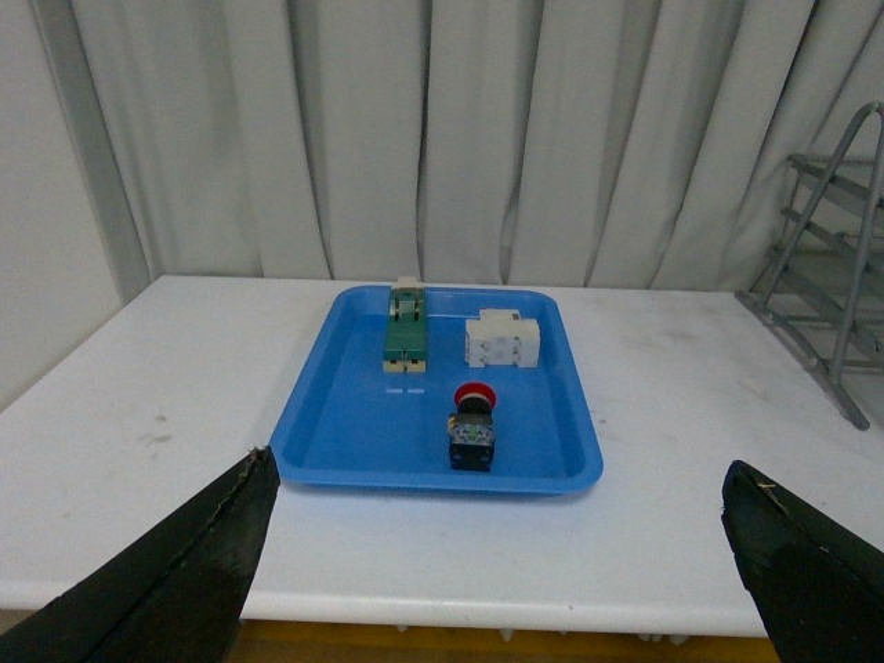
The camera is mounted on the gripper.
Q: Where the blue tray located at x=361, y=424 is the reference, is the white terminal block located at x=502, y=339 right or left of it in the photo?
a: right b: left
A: a
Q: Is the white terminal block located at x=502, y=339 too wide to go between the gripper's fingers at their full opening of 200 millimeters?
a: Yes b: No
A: b
